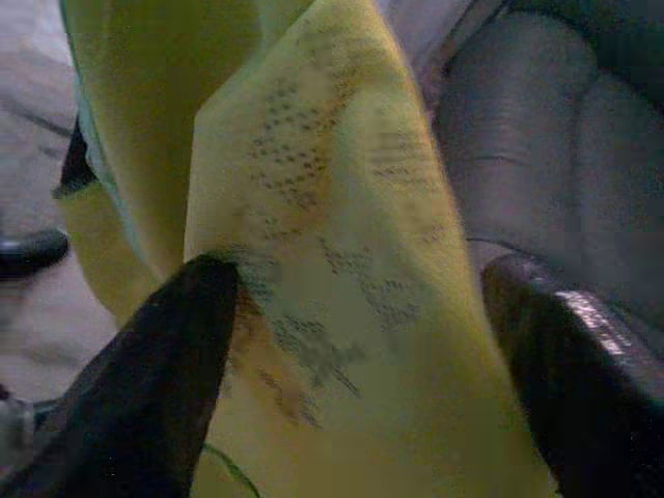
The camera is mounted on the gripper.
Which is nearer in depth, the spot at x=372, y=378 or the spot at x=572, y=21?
spot at x=372, y=378
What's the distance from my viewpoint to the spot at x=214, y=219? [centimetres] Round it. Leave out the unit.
9
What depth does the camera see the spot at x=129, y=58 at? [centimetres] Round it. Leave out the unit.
9
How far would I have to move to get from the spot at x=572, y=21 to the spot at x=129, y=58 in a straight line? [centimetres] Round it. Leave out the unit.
99
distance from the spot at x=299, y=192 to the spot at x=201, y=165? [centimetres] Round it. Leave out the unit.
2
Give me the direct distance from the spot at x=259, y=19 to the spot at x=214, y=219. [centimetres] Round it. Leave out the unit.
4
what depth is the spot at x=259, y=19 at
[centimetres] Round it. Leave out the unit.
8
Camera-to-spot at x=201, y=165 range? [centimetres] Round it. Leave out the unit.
8
